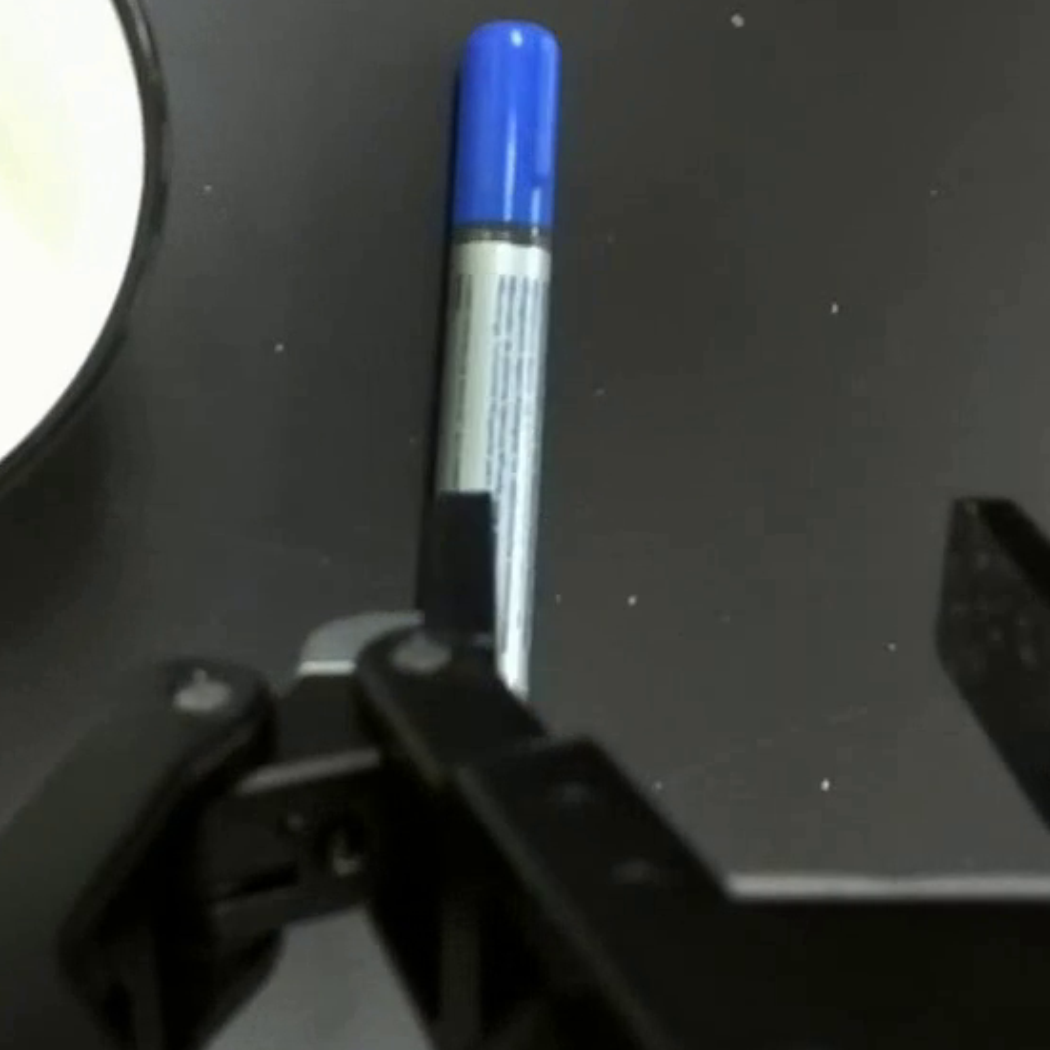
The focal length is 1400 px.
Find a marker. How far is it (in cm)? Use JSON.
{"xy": [492, 389], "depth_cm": 25.2}
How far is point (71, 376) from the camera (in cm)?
15.6
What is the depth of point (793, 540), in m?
0.282
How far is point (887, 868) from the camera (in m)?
0.287
